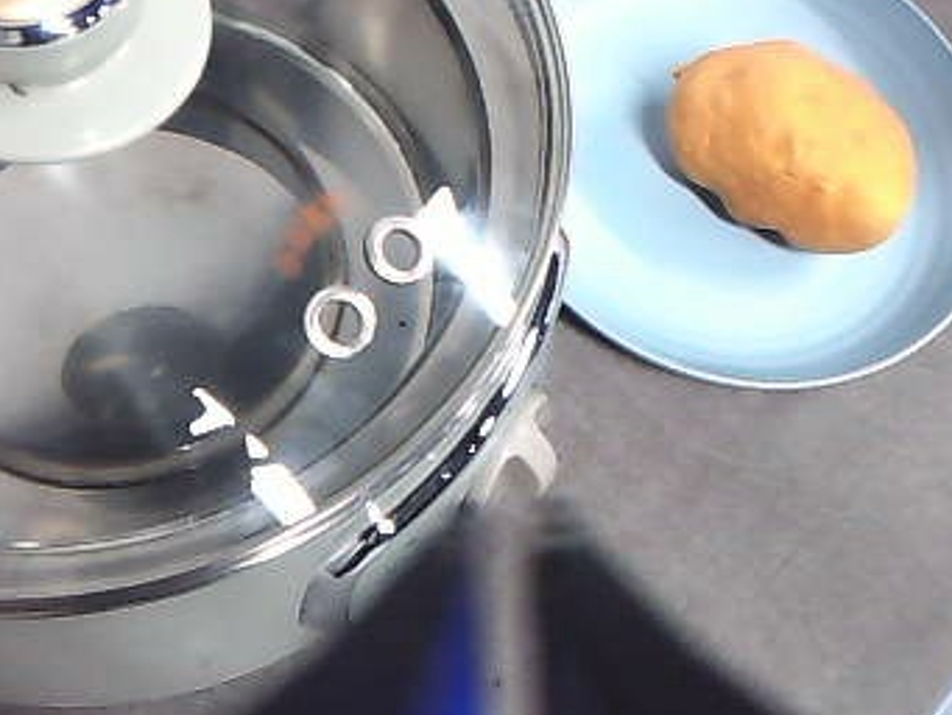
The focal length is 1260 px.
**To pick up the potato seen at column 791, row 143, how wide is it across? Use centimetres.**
I'd estimate 6.4 cm.

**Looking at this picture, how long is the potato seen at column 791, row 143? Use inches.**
About 3.7 in, I think.

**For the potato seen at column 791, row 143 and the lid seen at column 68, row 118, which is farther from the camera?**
My answer is the potato.

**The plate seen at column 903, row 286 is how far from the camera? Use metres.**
That's 0.471 m.

